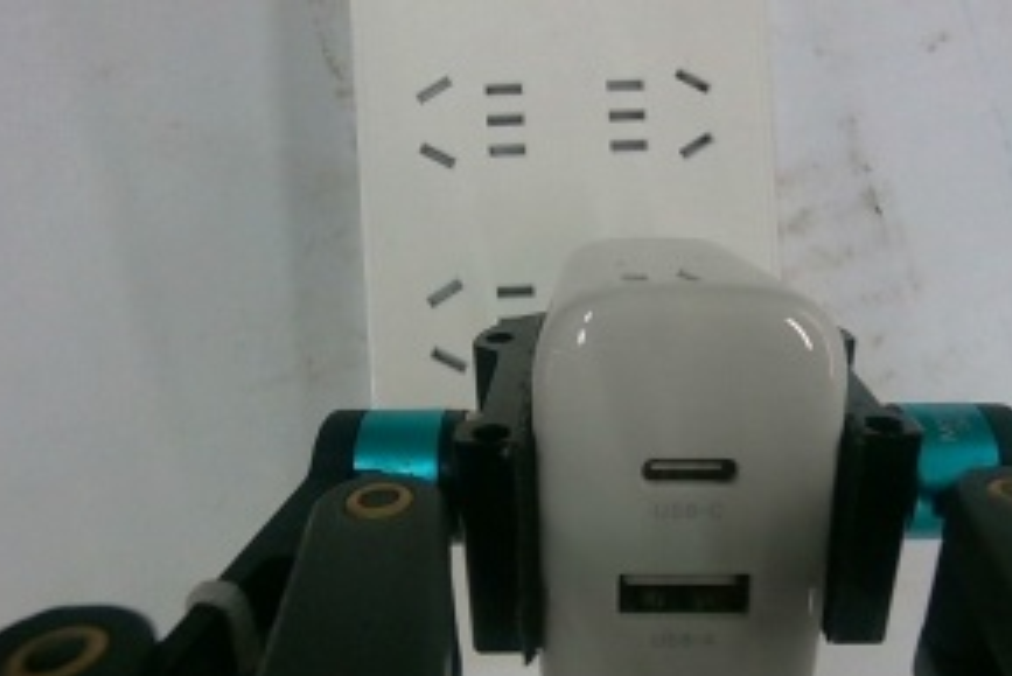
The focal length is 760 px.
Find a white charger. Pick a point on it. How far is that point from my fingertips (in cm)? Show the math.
Where the fingertips would meet: pixel (654, 464), depth ≈ 11.2 cm
White charger: pixel (681, 509), depth ≈ 8.8 cm
Ahead = object depth - fingertip depth = 8.8 - 11.2 = -2.4 cm
Right of the fingertips ≈ 0.1 cm
Down from the fingertips ≈ 0.4 cm
Straight-line distance = sqrt(ahead^2 + right^2 + down^2) = sqrt((-2.4)^2 + 0.1^2 + 0.4^2) = 2.4 cm
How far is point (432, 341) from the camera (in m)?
0.156
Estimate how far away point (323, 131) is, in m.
0.184
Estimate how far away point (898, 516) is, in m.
0.087
